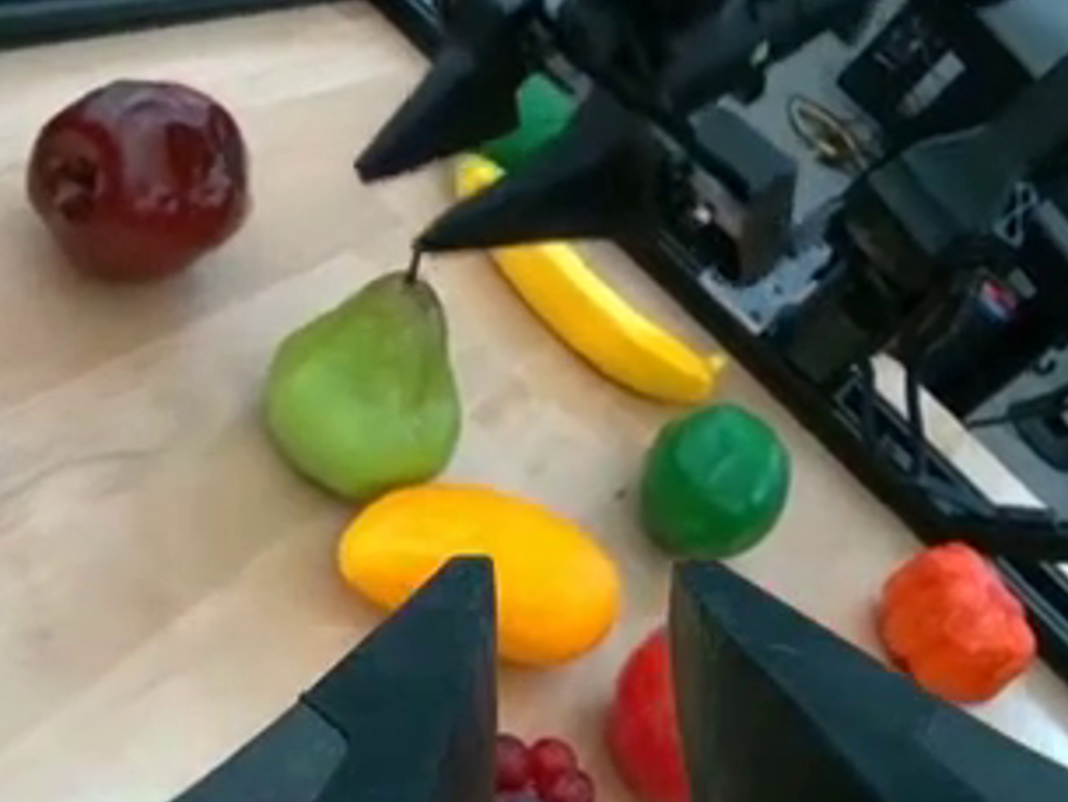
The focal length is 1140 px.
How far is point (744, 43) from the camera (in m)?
0.385
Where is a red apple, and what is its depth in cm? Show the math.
Location: (134, 155)
Opposite edges: (29, 180), (246, 180)
Size in the image = 246 - 29 = 217 px
Actual size ≈ 7.8 cm
Depth = focal length · actual size / size in the image = 1140 · 7.8 / 217 = 41.0 cm
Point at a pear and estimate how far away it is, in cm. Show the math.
Location: (362, 386)
Opposite edges: (269, 421), (449, 365)
Size in the image = √((449 - 269)² + (421 - 365)²) = 189 px
Actual size ≈ 7.0 cm
Depth = focal length · actual size / size in the image = 1140 · 7.0 / 189 = 42.2 cm
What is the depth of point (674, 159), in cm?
35.5
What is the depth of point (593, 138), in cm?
36.3
